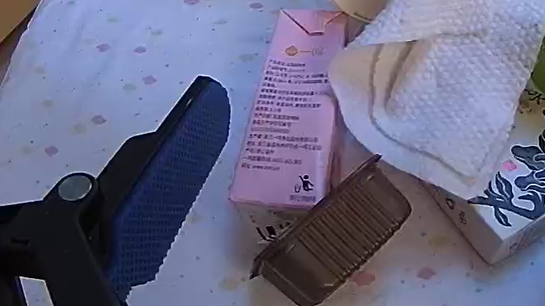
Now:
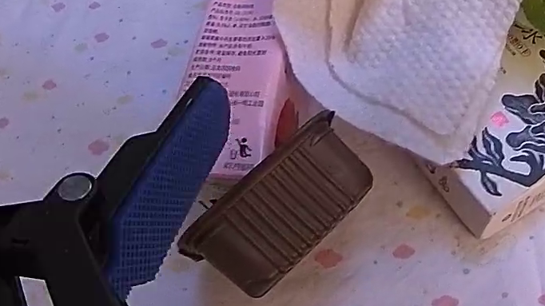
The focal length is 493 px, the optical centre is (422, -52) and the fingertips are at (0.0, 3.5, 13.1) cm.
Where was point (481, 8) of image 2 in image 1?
[499, 76]
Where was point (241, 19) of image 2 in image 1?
[295, 76]
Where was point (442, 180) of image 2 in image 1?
[460, 215]
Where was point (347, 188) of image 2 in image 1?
[393, 217]
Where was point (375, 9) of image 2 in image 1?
[412, 73]
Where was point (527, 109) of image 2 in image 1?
[531, 158]
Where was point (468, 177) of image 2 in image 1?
[484, 211]
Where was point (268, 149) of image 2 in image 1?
[327, 185]
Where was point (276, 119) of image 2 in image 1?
[331, 161]
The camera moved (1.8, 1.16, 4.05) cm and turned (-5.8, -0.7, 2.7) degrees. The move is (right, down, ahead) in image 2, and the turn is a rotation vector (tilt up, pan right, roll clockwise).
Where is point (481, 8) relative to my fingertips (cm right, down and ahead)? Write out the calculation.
Same point in image 1: (499, 76)
Lens distortion: too large to triangulate
Depth: about 17.4 cm
Right of the camera = (x - centre x) * depth / focal length = (481 - 422) * 17.4 / 493 = 2.1 cm
Down from the camera = (y - centre y) * depth / focal length = (8 - (-52)) * 17.4 / 493 = 2.1 cm
Offset = (right, down, depth) - fingertips = (2.1, 2.1, 17.4) - (0.0, 3.5, 13.1) = (2.1, -1.4, 4.3) cm
Between the fingers? no
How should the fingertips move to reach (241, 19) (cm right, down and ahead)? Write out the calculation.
Same point in image 1: (295, 76)
Lens distortion: small
With the camera's turn undone = (295, 76) rotated by (5.8, 0.7, -2.7) degrees = (309, 29)
Shift in x = 309 - 241 = 68 px
Pixels from centre = 309 - 422 = -113 px
Depth = (focal length * move right - pixels from centre * move ahead) / shift = (493 * 1.8 - (-113) * 4.05) / 68 = (887.4 - (-457.65)) / 68 = 1345.05 / 68 = 19.8 cm
Right of the camera: about -7.6 cm
Down from the camera: about 3.0 cm
Offset = (right, down, depth) - fingertips = (-7.6, 3.0, 19.8) - (0.0, 3.5, 13.1) = (-7.6, -0.5, 6.7) cm
Between the fingers? no
